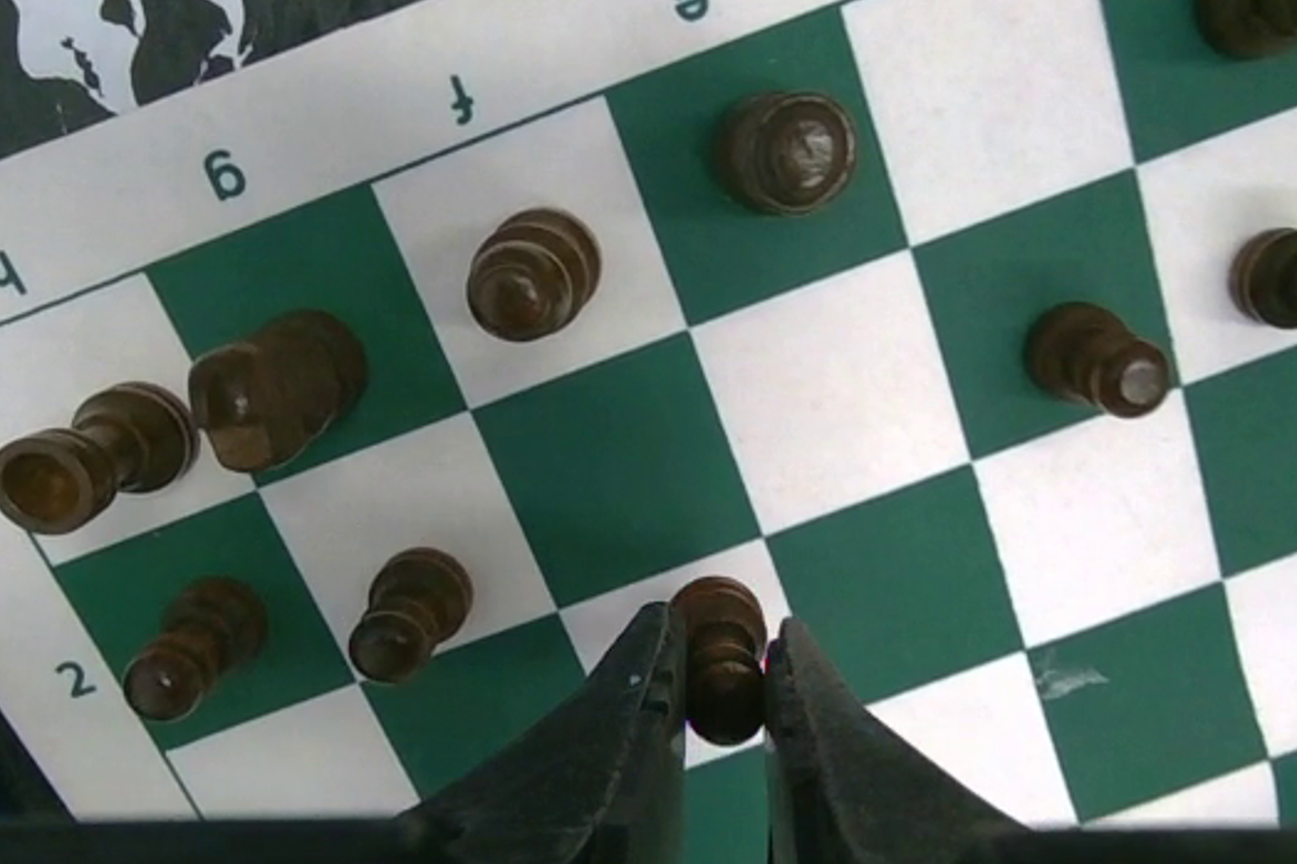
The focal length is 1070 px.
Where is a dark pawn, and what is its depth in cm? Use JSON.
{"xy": [129, 444], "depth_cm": 15.4}
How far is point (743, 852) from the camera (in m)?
0.20
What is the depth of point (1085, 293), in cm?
17.0
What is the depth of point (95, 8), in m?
0.15
